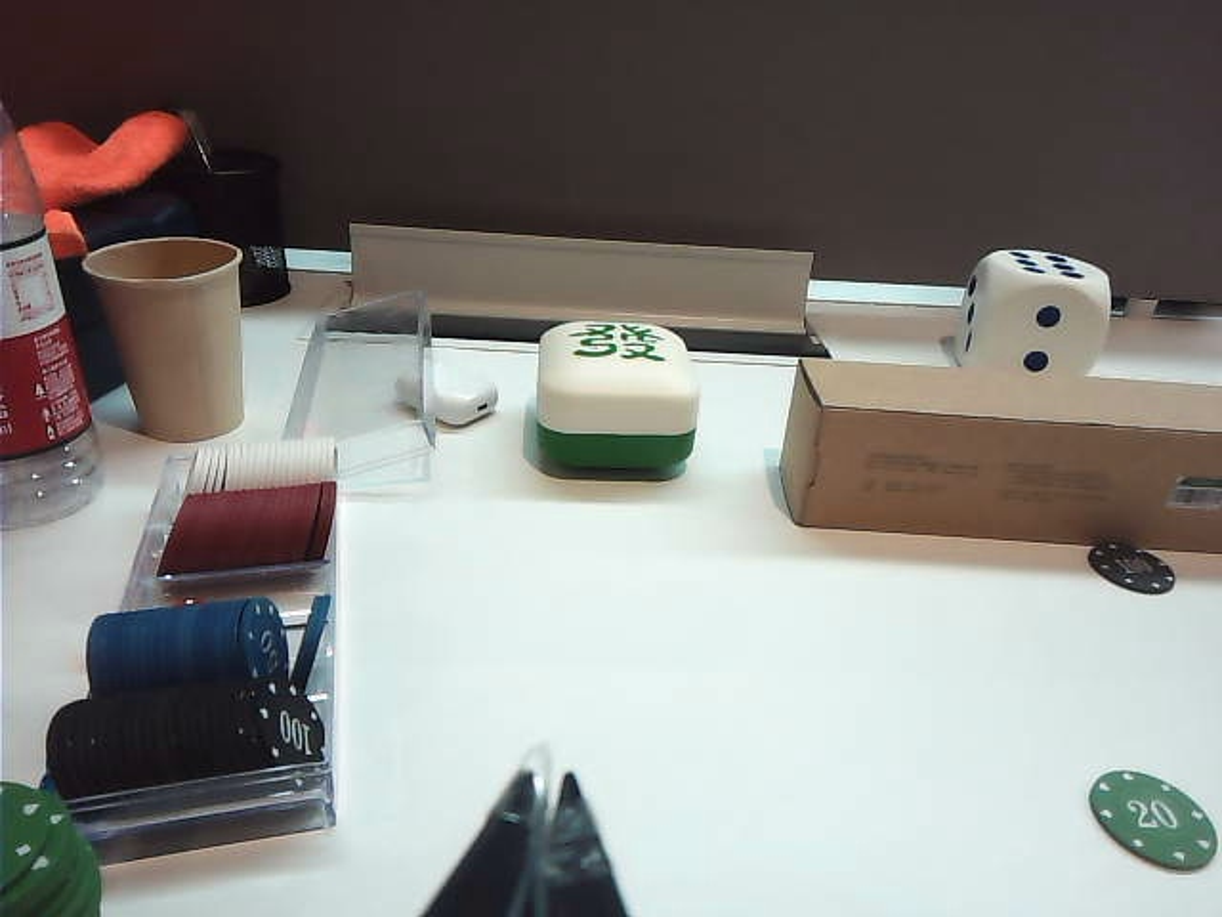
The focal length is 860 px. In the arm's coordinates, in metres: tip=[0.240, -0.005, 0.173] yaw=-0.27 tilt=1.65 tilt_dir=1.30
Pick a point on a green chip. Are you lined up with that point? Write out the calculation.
Green chip: pixel (1148, 816)
Where the gripper would land if lowered vertically: below the image
Offset right in the image: about 0.188 m
Offset up in the image: about 0.145 m
Image right, in the arm's axes = (cos(yaw), sin(yaw)) = (cos(-0.27), sin(-0.27)) = (0.964, -0.267)
Image up, in the arm's axes = (-sin(yaw), cos(yaw)) = (0.267, 0.964)
Move = offset right * image right + offset up * image up = 0.188 * (0.964, -0.267) + 0.145 * (0.267, 0.964) = (0.220, 0.090) m
Goal = tip + move = (0.240, -0.005) + (0.220, 0.090) = (0.460, 0.085) m
Length of the move = sqrt(0.220^2 + 0.090^2) = 0.238 m
Lined up (within 0.02 m)? 0.238 >= 0.02, so no
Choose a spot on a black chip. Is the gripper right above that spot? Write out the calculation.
Black chip: pixel (1117, 562)
Where the gripper would land if lowered vertically: below the image
Offset right in the image: about 0.252 m
Offset up in the image: about 0.299 m
Image right, in the arm's axes = (cos(yaw), sin(yaw)) = (cos(-0.27), sin(-0.27)) = (0.964, -0.267)
Image up, in the arm's axes = (-sin(yaw), cos(yaw)) = (0.267, 0.964)
Move = offset right * image right + offset up * image up = 0.252 * (0.964, -0.267) + 0.299 * (0.267, 0.964) = (0.323, 0.221) m
Goal = tip + move = (0.240, -0.005) + (0.323, 0.221) = (0.563, 0.216) m
Length of the move = sqrt(0.323^2 + 0.221^2) = 0.391 m
Lined up (within 0.02 m)? 0.391 >= 0.02, so no
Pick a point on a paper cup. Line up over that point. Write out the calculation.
Paper cup: pixel (167, 291)
Where the gripper would land if lowered vertically: below the image
Offset right in the image: about -0.218 m
Offset up in the image: about 0.352 m
Image right, in the arm's axes = (cos(yaw), sin(yaw)) = (cos(-0.27), sin(-0.27)) = (0.964, -0.267)
Image up, in the arm's axes = (-sin(yaw), cos(yaw)) = (0.267, 0.964)
Move = offset right * image right + offset up * image up = -0.218 * (0.964, -0.267) + 0.352 * (0.267, 0.964) = (-0.116, 0.398) m
Goal = tip + move = (0.240, -0.005) + (-0.116, 0.398) = (0.124, 0.393) m
Length of the move = sqrt((-0.116)^2 + 0.398^2) = 0.415 m
Lined up to begin with (within 0.02 m)? 0.415 >= 0.02, so no
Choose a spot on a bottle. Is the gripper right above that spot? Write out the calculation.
Bottle: pixel (48, 438)
Where the gripper would land if lowered vertically: below the image
Offset right in the image: about -0.245 m
Offset up in the image: about 0.283 m
Image right, in the arm's axes = (cos(yaw), sin(yaw)) = (cos(-0.27), sin(-0.27)) = (0.964, -0.267)
Image up, in the arm's axes = (-sin(yaw), cos(yaw)) = (0.267, 0.964)
Move = offset right * image right + offset up * image up = -0.245 * (0.964, -0.267) + 0.283 * (0.267, 0.964) = (-0.161, 0.338) m
Goal = tip + move = (0.240, -0.005) + (-0.161, 0.338) = (0.079, 0.333) m
Length of the move = sqrt((-0.161)^2 + 0.338^2) = 0.374 m
Lined up (within 0.02 m)? 0.374 >= 0.02, so no
